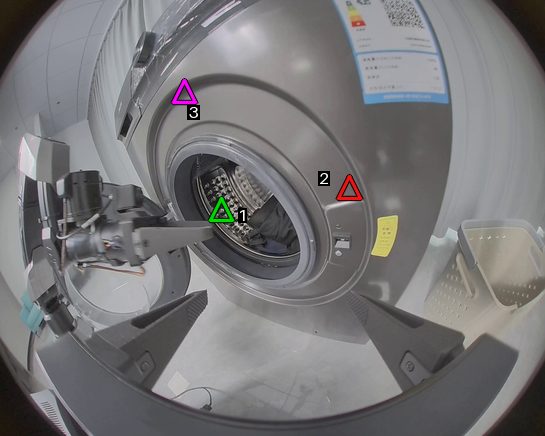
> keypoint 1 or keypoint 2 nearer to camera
When keypoint 1 and keypoint 2 are compared by distance to the camera, the closer is keypoint 2.
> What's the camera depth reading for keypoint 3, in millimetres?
The distance from the camera to keypoint 3 is 131 mm.
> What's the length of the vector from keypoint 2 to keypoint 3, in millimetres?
The estimated distance from keypoint 3 to keypoint 2 is 217 mm.
